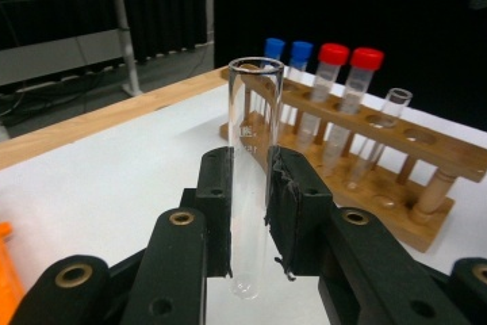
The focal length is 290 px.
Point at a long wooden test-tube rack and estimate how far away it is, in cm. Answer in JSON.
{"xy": [411, 206], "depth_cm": 25.8}
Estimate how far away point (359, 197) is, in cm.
26.8
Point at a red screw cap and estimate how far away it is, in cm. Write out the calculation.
Location: (333, 53)
Edges: (318, 54), (348, 54)
Span in pixels = 348 - 318 = 30 px
True span ≈ 2.3 cm
Depth = focal length · true span / span in pixels = 290 · 2.3 / 30 = 22.2 cm
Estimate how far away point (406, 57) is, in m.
0.847
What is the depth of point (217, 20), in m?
1.410
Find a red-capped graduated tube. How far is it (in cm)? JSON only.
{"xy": [367, 57], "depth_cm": 22.1}
